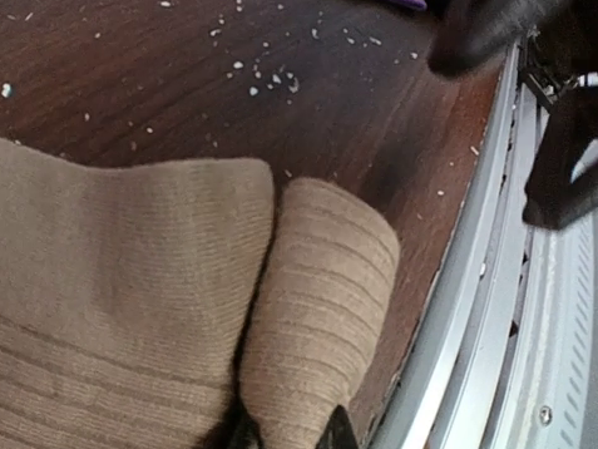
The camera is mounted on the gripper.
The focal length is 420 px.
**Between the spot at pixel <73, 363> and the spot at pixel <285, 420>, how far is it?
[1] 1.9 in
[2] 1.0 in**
[1]

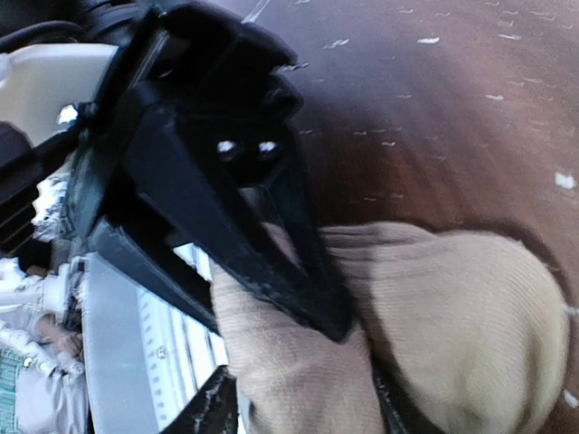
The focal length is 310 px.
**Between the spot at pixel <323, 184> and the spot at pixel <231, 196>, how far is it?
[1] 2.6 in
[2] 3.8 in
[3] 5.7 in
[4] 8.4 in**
[1]

